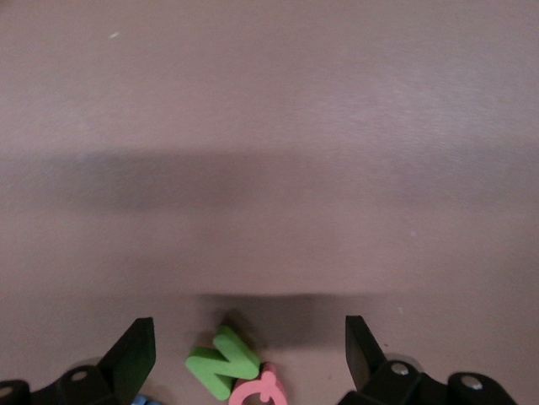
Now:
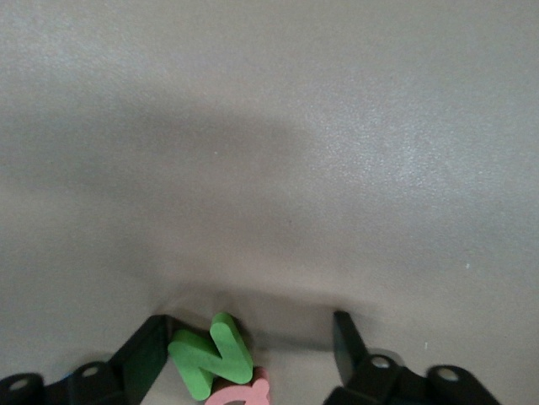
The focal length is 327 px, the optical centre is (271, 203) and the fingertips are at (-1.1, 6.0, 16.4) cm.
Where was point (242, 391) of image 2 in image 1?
[254, 385]
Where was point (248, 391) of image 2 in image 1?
[259, 383]
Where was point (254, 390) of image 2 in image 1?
[263, 382]
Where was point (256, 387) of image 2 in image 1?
[264, 379]
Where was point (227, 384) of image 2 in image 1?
[241, 382]
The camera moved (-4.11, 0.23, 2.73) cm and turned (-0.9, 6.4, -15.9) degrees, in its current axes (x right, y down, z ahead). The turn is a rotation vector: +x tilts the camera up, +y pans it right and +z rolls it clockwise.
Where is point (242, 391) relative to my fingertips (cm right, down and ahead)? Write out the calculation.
Same point in image 1: (254, 385)
Lens distortion: small
Corrected for the turn = (254, 385) rotated by (0.9, -6.4, 15.9) degrees = (168, 365)
Shift in x = 168 - 242 = -74 px
Pixels from centre = 168 - 271 = -103 px
Depth = (focal length * move right - pixels from centre * move ahead) / shift = (327 * (-4.11) - (-103) * 2.73) / (-74) = (-1343.97 - (-281.19)) / (-74) = -1062.78 / (-74) = 14.4 cm
Right of the camera = (x - centre x) * depth / focal length = (242 - 271) * 14.4 / 327 = -1.3 cm
Down from the camera = (y - centre y) * depth / focal length = (391 - 203) * 14.4 / 327 = 8.3 cm
Offset = (right, down, depth) - fingertips = (-1.3, 8.3, 14.4) - (-1.1, 6.0, 16.4) = (-0.2, 2.3, -2.0) cm
Between the fingers? no
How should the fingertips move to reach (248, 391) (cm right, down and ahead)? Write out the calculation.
Same point in image 1: (259, 383)
Lens distortion: small
Corrected for the turn = (259, 383) rotated by (0.9, -6.4, 15.9) degrees = (174, 364)
Shift in x = 174 - 248 = -74 px
Pixels from centre = 174 - 271 = -97 px
Depth = (focal length * move right - pixels from centre * move ahead) / shift = (327 * (-4.11) - (-97) * 2.73) / (-74) = (-1343.97 - (-264.81)) / (-74) = -1079.16 / (-74) = 14.6 cm
Right of the camera = (x - centre x) * depth / focal length = (248 - 271) * 14.6 / 327 = -1.0 cm
Down from the camera = (y - centre y) * depth / focal length = (391 - 203) * 14.6 / 327 = 8.4 cm
Offset = (right, down, depth) - fingertips = (-1.0, 8.4, 14.6) - (-1.1, 6.0, 16.4) = (0.1, 2.4, -1.8) cm
Between the fingers? no
